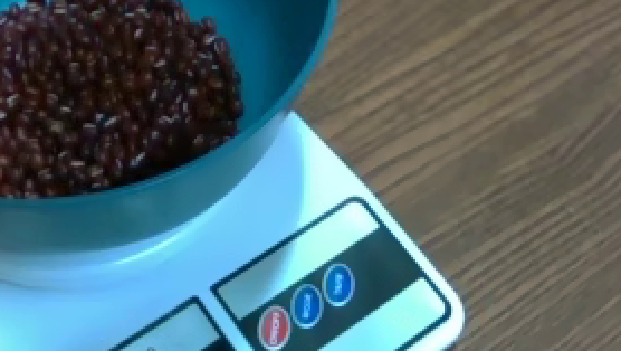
Of the point at (322, 235) and the point at (155, 209), which sits deeper in the scene?
the point at (322, 235)
Of the point at (432, 146) and the point at (271, 97), which sits deeper in the scene?
the point at (432, 146)
Of the point at (412, 146) and the point at (211, 242), which sits deeper in the scene?
the point at (412, 146)
Find the real distance, not the image one, between the point at (572, 168) and the point at (271, 97). Give it in mm.
about 145 mm
Find the distance between the point at (572, 168) and the camera. Give it in mm.
about 329 mm
